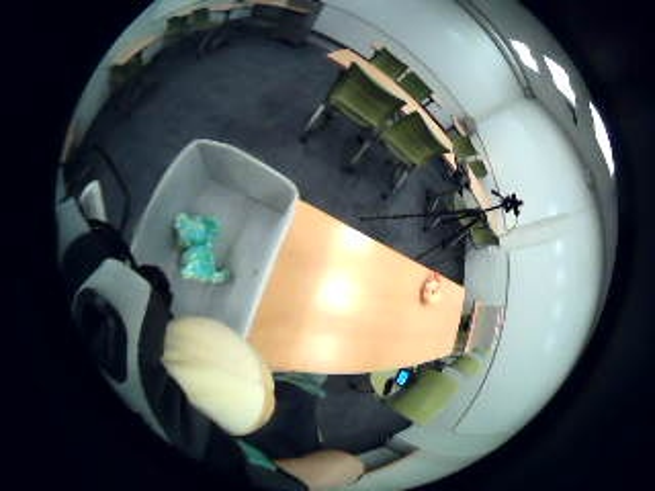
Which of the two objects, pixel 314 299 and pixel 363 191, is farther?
pixel 363 191

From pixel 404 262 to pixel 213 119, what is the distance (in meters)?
1.91

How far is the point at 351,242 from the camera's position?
1.467 ft

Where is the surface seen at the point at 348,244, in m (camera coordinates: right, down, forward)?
(0.048, 0.024, 0.444)

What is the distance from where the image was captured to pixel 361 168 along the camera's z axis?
1487mm

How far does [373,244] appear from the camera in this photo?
47.1cm

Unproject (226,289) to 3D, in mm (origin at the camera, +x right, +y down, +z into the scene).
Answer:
(-225, 113, 276)

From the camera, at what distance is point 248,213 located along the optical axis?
0.33m

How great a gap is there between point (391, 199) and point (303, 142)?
1.06 meters

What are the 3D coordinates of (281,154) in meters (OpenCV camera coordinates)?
(-0.439, -0.706, 1.193)

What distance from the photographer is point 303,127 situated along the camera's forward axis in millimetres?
1340

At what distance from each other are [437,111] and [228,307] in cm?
347.7

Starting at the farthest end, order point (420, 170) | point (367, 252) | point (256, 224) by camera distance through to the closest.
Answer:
1. point (420, 170)
2. point (367, 252)
3. point (256, 224)

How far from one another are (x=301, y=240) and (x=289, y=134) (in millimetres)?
1349

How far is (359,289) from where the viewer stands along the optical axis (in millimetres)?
430

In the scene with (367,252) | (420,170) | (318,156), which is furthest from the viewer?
(420,170)

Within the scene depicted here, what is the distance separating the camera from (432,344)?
49.5cm

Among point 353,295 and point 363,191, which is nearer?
point 353,295

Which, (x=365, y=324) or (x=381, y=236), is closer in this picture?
(x=365, y=324)

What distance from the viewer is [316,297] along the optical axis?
1.261ft

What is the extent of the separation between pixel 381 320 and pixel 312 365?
249 mm

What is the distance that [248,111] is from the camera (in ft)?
3.77

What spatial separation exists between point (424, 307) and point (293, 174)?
4.113ft
